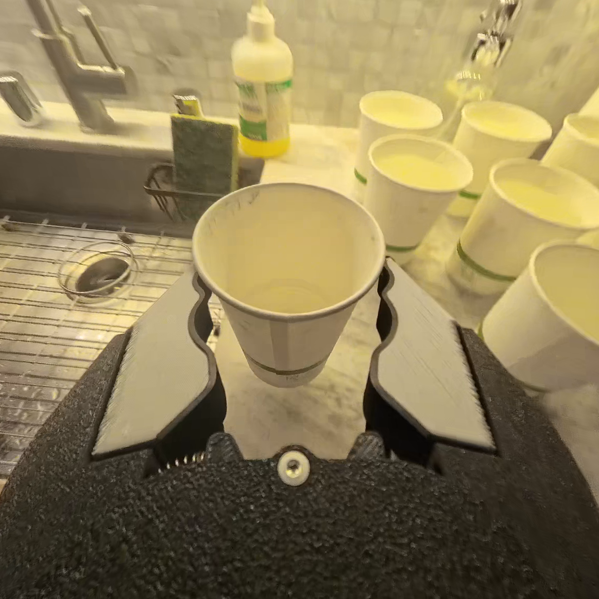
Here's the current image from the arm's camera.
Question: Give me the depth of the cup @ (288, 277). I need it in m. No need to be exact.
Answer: 0.19 m.

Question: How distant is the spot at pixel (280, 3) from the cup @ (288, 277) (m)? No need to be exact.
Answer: 0.43 m.

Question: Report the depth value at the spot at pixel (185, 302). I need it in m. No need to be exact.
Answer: 0.10 m.

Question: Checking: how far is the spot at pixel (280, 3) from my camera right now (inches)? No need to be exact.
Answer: 14 in.

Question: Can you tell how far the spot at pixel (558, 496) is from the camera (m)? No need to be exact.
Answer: 0.05 m.

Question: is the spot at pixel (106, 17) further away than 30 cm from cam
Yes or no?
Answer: Yes.

